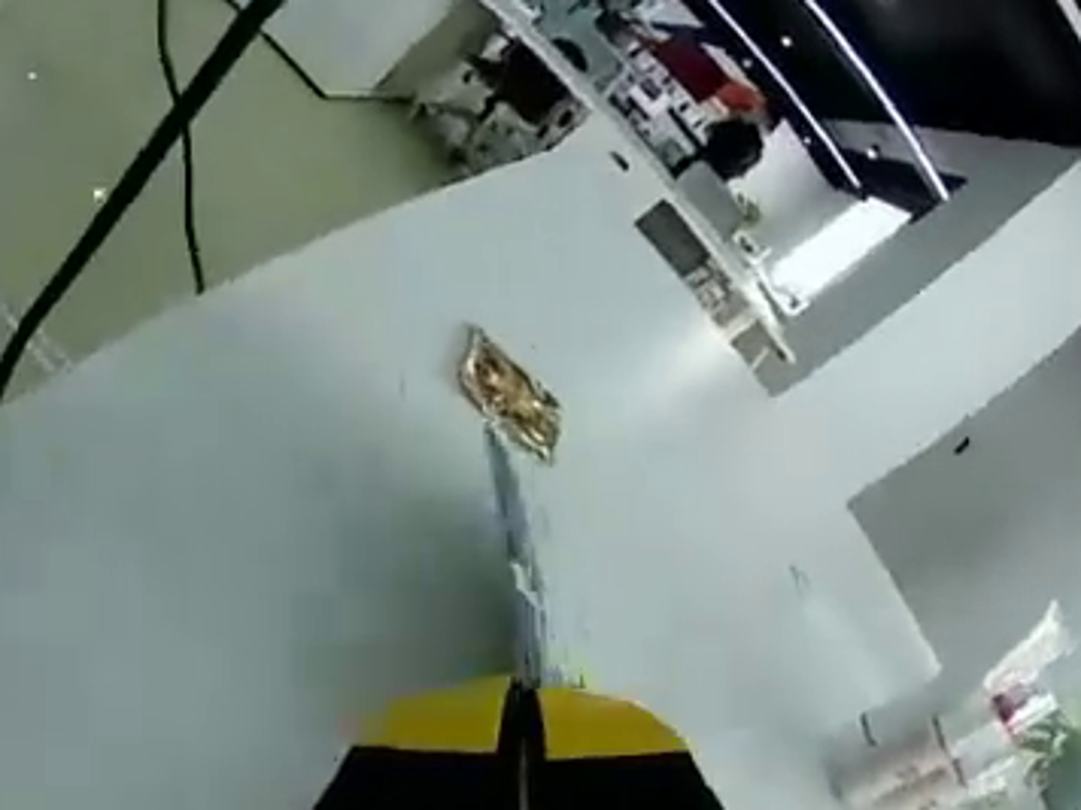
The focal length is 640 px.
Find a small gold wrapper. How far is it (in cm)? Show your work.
Location: (499, 386)
Edge pixels: (466, 358), (558, 441)
Span in the image = √((558 − 466)² + (441 − 358)²) = 124 px
True span ≈ 6.4 cm
Distance = focal length × true span / span in the image = 640 × 6.4 / 124 = 33.0 cm
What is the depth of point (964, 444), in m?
2.990
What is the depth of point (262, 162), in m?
1.674
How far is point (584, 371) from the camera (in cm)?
41.3
